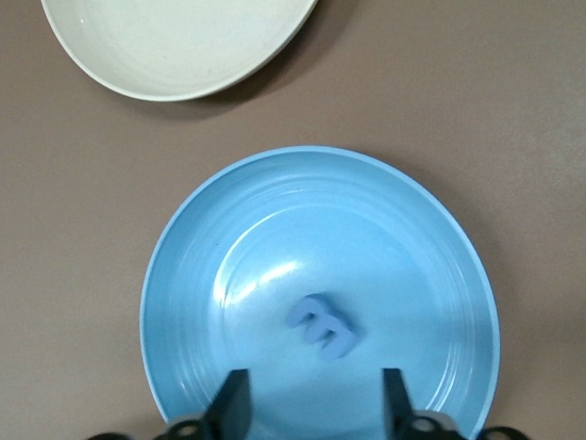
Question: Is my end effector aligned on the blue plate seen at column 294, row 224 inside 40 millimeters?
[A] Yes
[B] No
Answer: B

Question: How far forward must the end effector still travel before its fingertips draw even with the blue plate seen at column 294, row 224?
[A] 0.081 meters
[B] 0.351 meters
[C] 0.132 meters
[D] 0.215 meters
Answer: A

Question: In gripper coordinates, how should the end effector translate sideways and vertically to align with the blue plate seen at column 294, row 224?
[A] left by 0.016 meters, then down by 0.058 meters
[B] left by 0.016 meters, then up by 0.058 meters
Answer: B

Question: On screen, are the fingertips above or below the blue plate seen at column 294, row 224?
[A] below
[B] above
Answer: A

